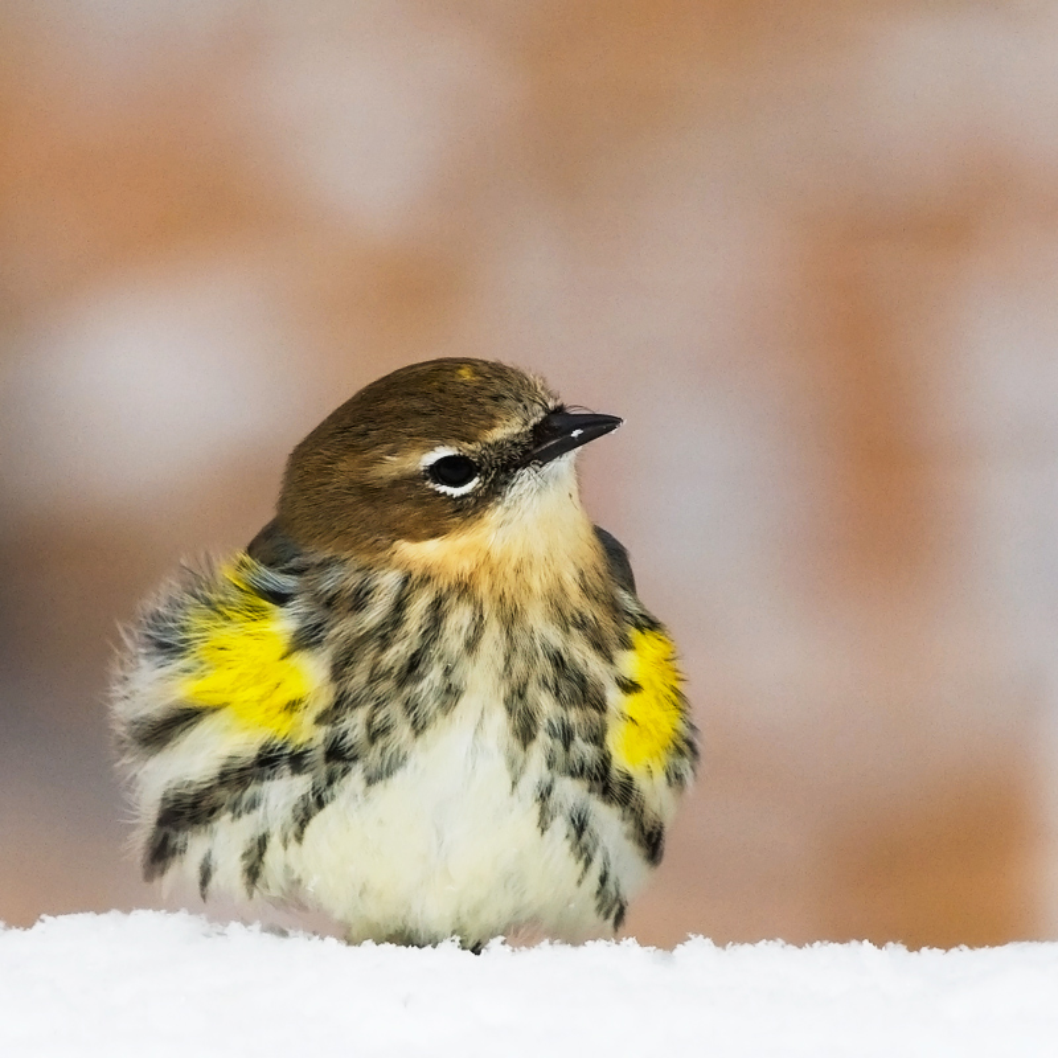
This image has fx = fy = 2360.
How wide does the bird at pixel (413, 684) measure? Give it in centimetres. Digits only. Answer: 6.3
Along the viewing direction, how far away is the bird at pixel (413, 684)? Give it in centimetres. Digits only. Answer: 25.1
